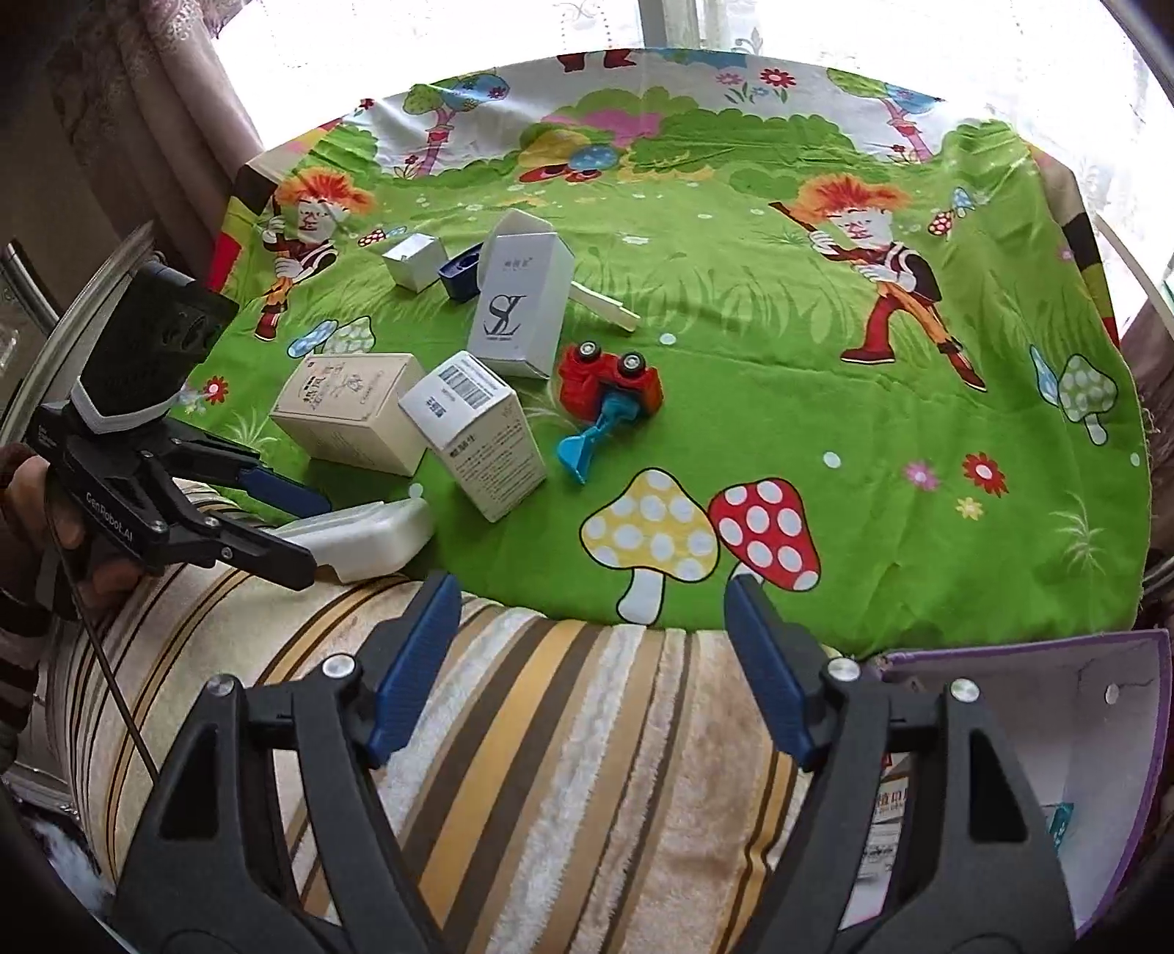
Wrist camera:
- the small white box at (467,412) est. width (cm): 4
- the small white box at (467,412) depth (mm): 171
